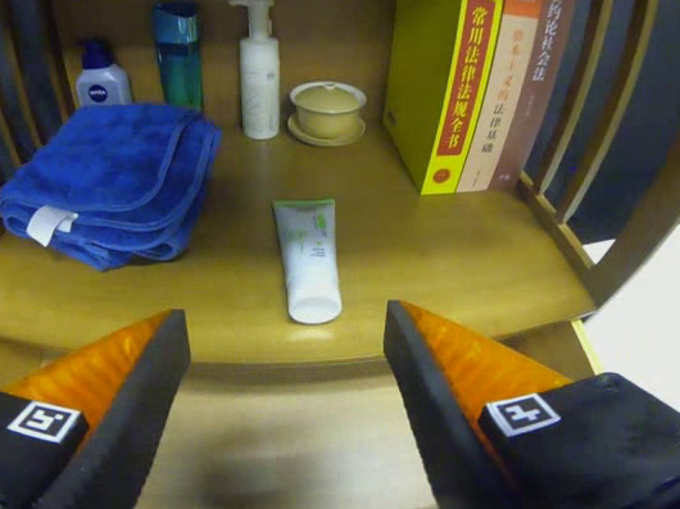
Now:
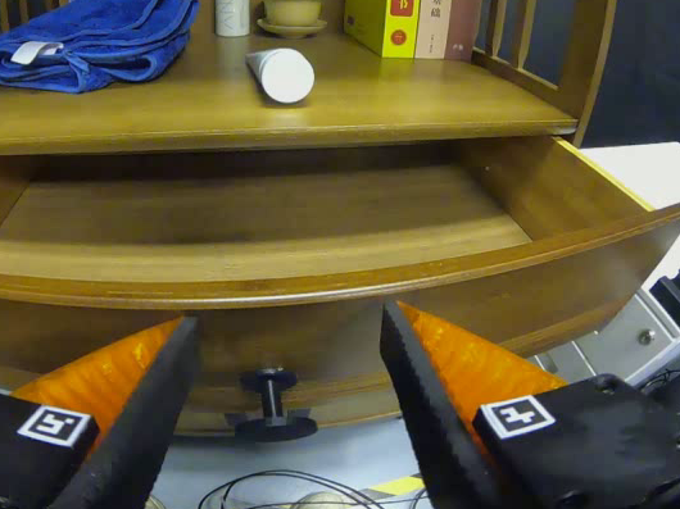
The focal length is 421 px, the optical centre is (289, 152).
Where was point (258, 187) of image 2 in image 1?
hidden
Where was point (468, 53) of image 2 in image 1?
[514, 182]
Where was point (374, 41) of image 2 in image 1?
[414, 170]
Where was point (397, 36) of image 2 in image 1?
[440, 174]
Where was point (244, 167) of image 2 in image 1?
hidden
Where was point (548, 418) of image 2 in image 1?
on the gripper
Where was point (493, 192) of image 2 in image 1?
hidden
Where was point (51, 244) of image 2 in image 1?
hidden
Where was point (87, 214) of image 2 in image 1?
hidden
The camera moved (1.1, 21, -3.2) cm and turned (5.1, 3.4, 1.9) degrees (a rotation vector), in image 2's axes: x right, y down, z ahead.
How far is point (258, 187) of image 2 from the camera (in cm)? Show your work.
In image 1: hidden, so can't triangulate
Depth: about 43.1 cm
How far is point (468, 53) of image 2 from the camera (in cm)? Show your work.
In image 1: (514, 182)
Lens distortion: too large to triangulate
Depth: about 47.6 cm
